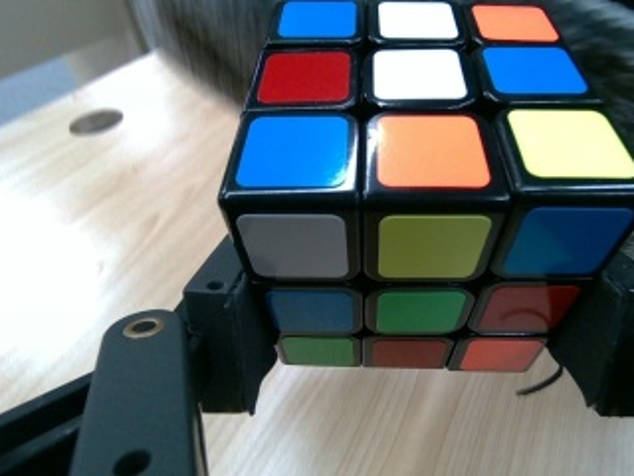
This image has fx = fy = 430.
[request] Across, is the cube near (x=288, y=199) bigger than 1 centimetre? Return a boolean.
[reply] true
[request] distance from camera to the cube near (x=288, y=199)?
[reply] ~6.4 centimetres
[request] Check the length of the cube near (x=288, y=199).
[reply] ~2.9 centimetres
